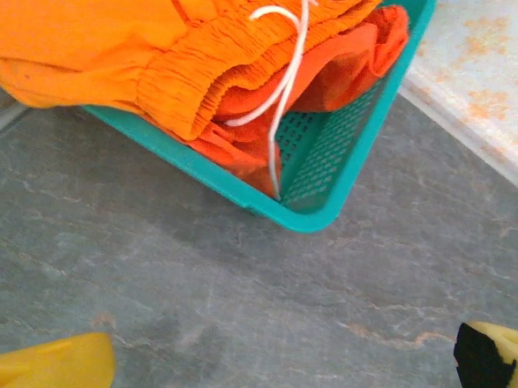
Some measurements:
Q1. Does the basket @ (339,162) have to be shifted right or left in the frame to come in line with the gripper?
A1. Left

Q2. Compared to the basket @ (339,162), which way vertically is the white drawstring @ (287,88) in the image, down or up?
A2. Up

